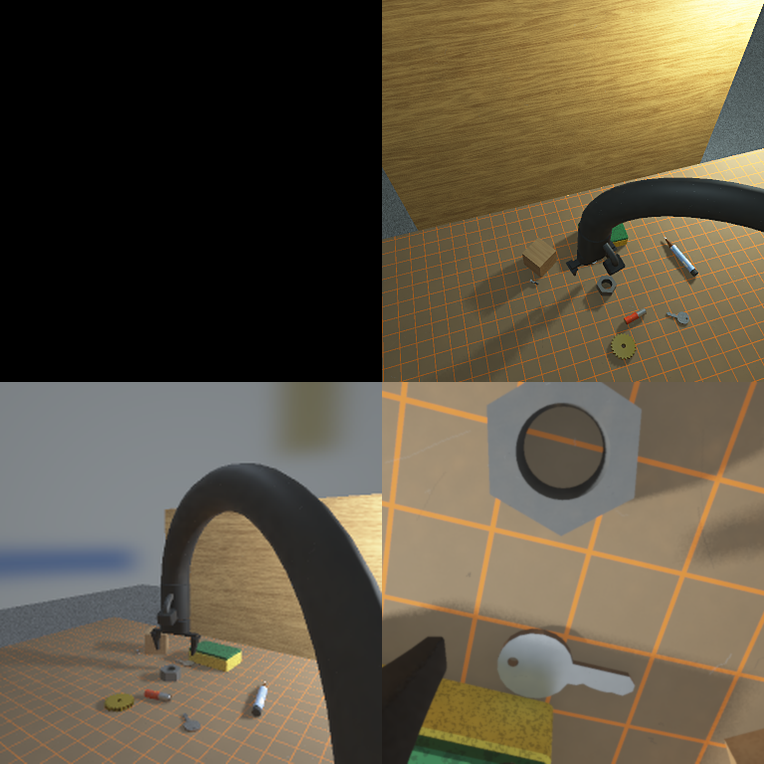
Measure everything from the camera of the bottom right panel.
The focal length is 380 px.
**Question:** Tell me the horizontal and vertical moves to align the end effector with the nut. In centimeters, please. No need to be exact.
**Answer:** 2 centimetres to the left and 5 centimetres up in the end effector's frame.

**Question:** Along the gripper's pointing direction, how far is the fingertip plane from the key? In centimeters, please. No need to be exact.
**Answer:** 3 centimetres forward.

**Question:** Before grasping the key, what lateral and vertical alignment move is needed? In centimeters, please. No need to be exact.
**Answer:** 2 centimetres to the left and 3 centimetres down to line up with the key.

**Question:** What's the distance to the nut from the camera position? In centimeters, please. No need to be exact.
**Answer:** The camera is 10 centimetres from the nut.

